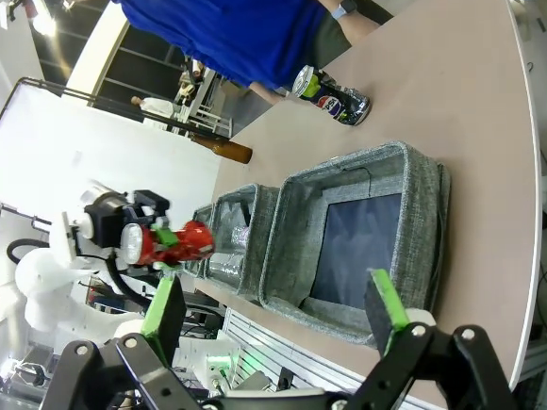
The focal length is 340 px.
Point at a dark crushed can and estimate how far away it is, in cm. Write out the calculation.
Location: (347, 106)
Edge pixels: (298, 76), (365, 116)
Size in the image = √((365 - 298)² + (116 - 76)²) = 78 px
Physical size ≈ 13.2 cm
Distance from the camera = focal length · physical size / size in the image = 340 · 13.2 / 78 = 57.5 cm
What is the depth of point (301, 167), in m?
0.73
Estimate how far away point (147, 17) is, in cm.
78.4
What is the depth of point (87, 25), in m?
3.85
